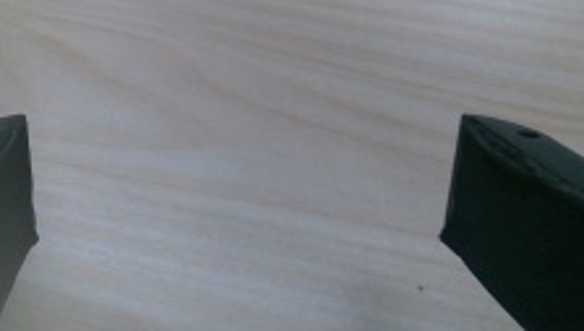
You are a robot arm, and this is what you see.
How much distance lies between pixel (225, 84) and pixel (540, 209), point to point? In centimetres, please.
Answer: 10.2 centimetres.
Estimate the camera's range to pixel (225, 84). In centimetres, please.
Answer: 16.6 centimetres.
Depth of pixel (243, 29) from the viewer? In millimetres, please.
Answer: 175 millimetres.
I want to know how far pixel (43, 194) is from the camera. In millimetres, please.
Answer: 145 millimetres.
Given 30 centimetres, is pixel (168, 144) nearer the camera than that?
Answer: Yes.
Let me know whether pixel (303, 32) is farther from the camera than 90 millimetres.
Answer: Yes.
